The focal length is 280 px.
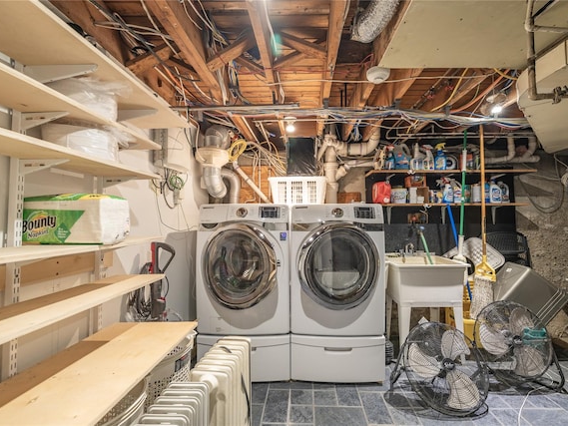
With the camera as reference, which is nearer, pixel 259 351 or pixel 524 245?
pixel 259 351

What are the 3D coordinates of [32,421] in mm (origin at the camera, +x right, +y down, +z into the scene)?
(-750, 625, 865)

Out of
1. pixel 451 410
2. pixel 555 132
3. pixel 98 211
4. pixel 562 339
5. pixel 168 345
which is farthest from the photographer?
pixel 562 339

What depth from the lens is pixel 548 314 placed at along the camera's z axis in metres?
2.68

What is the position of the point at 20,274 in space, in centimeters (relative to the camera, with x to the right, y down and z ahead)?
(-108, 25, 119)

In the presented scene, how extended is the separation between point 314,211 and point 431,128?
80.3 inches

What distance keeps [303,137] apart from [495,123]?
2.06m

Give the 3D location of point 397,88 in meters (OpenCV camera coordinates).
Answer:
(0.91, -1.00, 2.18)

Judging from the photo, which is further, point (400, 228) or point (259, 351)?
point (400, 228)

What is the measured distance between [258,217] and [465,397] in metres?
2.09

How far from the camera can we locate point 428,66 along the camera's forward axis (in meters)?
1.74

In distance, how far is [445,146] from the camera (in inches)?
137

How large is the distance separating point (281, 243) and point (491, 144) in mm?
3083

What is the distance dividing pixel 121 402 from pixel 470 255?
3.63 meters

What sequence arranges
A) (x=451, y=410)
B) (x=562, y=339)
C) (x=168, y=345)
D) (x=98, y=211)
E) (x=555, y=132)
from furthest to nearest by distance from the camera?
(x=562, y=339) > (x=555, y=132) > (x=451, y=410) > (x=168, y=345) > (x=98, y=211)

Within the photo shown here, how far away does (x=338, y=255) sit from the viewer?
2469 mm

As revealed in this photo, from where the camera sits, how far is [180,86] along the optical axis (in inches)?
93.7

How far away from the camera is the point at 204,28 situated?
69.7 inches

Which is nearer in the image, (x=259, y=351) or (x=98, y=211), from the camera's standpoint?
(x=98, y=211)

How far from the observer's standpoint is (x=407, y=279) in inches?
100

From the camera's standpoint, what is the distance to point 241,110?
2.34 m

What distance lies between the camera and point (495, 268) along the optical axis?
321cm

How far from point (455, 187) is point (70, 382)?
3694 millimetres
